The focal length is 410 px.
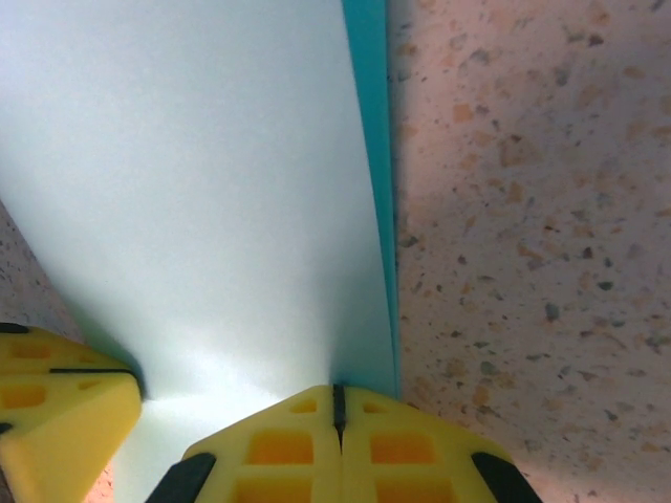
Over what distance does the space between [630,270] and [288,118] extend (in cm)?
6.0

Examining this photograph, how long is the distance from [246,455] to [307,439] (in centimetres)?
1.1

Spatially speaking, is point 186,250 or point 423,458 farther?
point 186,250

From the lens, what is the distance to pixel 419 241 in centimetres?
7.3

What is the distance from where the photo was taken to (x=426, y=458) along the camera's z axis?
70 mm

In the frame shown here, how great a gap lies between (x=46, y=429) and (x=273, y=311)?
0.189ft

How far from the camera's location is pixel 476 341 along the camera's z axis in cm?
7.5

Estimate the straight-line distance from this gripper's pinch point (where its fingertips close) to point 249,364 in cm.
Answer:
2.5

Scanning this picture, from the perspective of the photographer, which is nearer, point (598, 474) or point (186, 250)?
point (598, 474)

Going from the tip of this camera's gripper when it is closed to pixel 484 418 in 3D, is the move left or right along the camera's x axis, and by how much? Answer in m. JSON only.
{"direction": "right", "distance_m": 0.027}

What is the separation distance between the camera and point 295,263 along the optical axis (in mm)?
83

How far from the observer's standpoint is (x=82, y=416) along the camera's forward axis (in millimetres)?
100

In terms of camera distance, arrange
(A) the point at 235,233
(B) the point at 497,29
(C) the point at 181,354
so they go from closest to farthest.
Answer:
(B) the point at 497,29 < (A) the point at 235,233 < (C) the point at 181,354

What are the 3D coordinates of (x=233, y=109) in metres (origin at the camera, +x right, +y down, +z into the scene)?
(-0.019, -0.027, 0.076)

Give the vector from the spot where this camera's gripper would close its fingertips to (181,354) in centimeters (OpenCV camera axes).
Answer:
(-4.3, -0.8, 1.5)

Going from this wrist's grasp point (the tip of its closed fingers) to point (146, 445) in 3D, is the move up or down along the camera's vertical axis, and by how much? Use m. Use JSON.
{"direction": "down", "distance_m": 0.029}

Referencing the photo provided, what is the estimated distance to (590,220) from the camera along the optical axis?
61 millimetres

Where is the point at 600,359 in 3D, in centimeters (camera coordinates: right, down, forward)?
(4.3, 1.7, 6.7)

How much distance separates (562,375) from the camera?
70mm

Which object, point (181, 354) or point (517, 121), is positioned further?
point (181, 354)

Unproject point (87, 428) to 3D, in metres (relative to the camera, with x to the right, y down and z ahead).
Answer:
(-0.062, 0.043, 0.102)

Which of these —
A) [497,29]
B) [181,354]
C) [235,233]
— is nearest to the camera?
[497,29]

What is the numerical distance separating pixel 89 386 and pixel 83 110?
0.07 metres

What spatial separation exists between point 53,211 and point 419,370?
0.10 meters

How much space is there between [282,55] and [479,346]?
0.203ft

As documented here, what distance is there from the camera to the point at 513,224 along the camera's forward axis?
6.5cm

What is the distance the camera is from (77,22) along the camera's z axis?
0.266 ft
